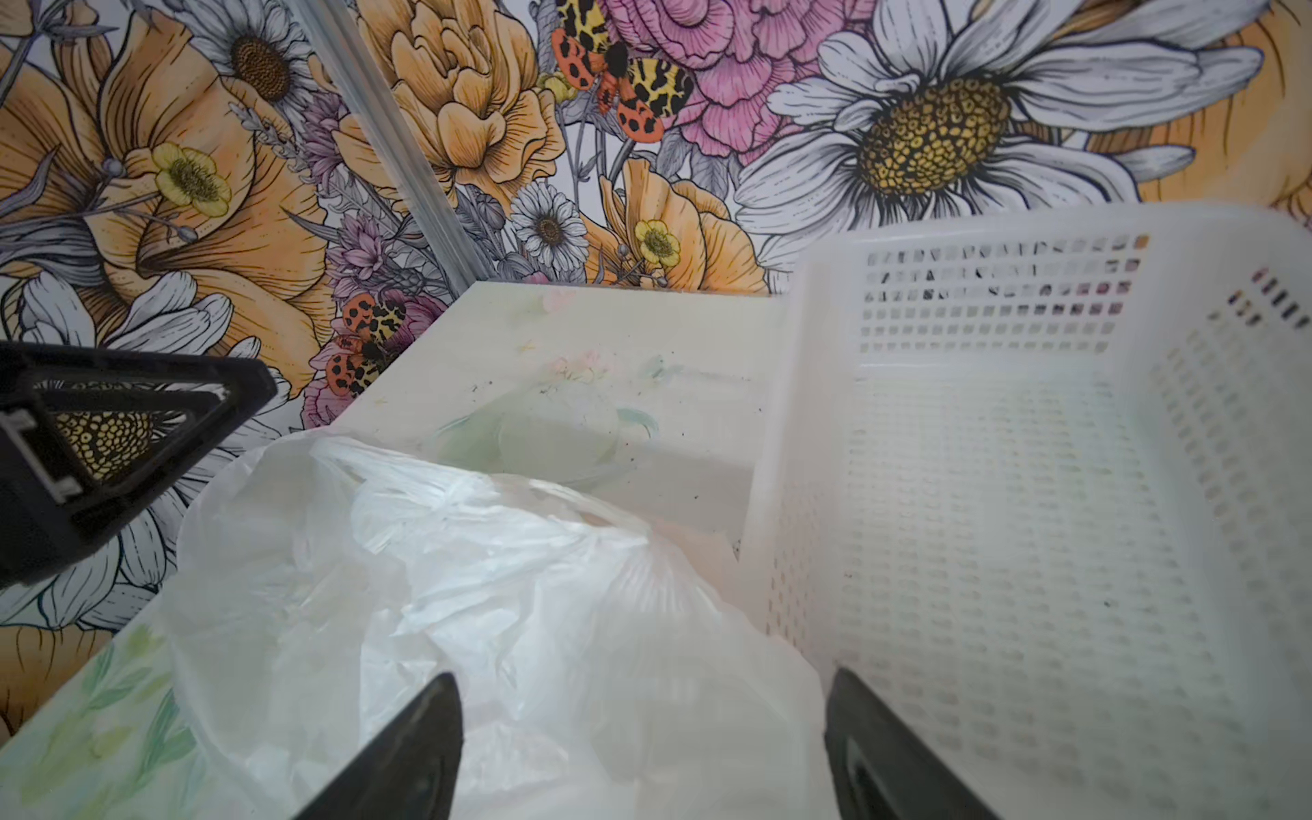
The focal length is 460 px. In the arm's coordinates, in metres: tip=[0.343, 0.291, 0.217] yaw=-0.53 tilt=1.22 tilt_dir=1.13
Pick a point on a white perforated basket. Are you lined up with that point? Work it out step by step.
White perforated basket: pixel (1064, 497)
Going straight down, the gripper lands at: (735, 809)
Offset right in the image ≈ 0.229 m
Offset up in the image ≈ 0.140 m
Image right, in the arm's axes = (cos(yaw), sin(yaw)) = (cos(-0.53), sin(-0.53)) = (0.863, -0.506)
Image up, in the arm's axes = (-sin(yaw), cos(yaw)) = (0.506, 0.863)
Move = offset right × image right + offset up × image up = 0.229 × (0.863, -0.506) + 0.140 × (0.506, 0.863) = (0.268, 0.005) m
Goal = tip + move = (0.343, 0.291) + (0.268, 0.005) = (0.611, 0.296) m
Distance to move = √(0.268² + 0.005²) = 0.268 m
Lined up (within 0.02 m)? 0.268 ≥ 0.02, so no
